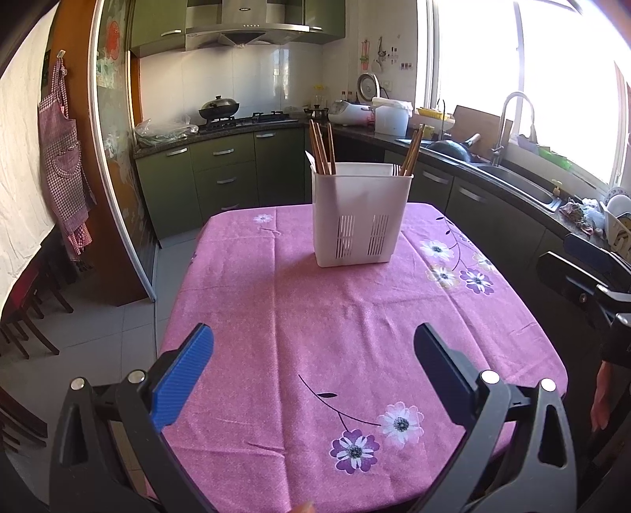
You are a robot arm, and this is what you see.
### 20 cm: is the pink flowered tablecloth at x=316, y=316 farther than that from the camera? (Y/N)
Y

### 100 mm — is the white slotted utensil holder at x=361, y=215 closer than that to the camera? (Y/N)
N

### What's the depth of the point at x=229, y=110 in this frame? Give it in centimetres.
Approx. 149.5 cm

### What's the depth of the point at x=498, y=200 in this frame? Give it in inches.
Approx. 24.2 in

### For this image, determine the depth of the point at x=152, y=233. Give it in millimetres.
Approx. 1541 mm

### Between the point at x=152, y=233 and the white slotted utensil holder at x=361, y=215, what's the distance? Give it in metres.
Approx. 1.762 m

